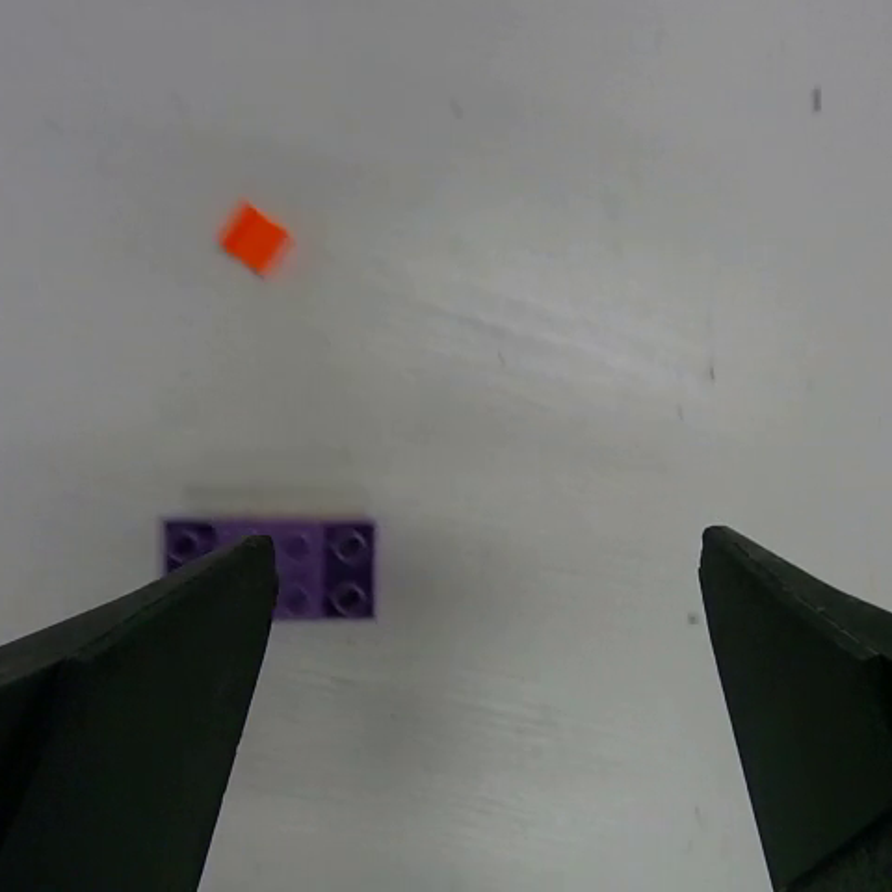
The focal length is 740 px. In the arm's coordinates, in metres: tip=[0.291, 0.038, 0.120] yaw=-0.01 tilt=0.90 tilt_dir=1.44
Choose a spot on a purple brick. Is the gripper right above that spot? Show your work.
Purple brick: at (307, 565)
Spot straight below the gripper: (457, 513)
Error right in the picture ≈ -0.046 m
Error up in the picture ≈ -0.013 m
Picture right, in the arm's axes = (cos(yaw), sin(yaw)) = (cos(-0.01), sin(-0.01)) = (1.000, -0.010)
Picture up, in the arm's axes = (-sin(yaw), cos(yaw)) = (0.010, 1.000)
Move = error right × picture right + error up × picture up = -0.046 × (1.000, -0.010) + (-0.013) × (0.010, 1.000) = (-0.046, -0.013) m
Goal = tip + move = (0.291, 0.038) + (-0.046, -0.013) = (0.245, 0.025) m
Distance to move = √((-0.046)² + (-0.013)²) = 0.048 m
Lined up (within 0.02 m)? 0.048 ≥ 0.02, so no
